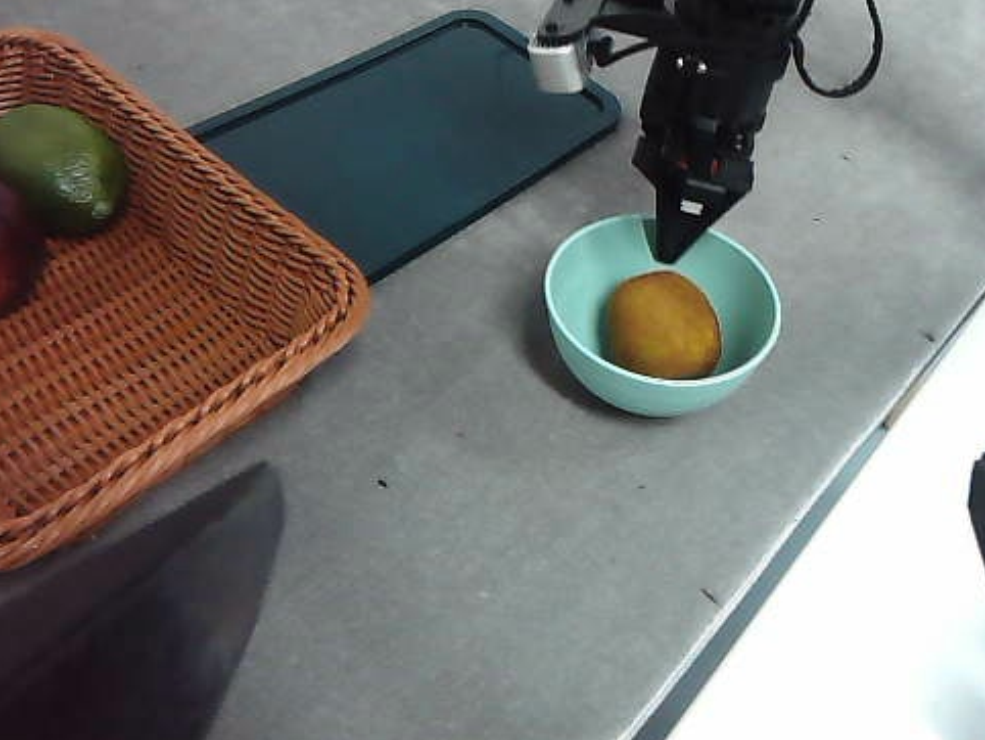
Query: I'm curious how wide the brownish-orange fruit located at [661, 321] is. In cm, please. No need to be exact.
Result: 6 cm
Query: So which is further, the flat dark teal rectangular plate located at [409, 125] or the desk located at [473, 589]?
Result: the flat dark teal rectangular plate
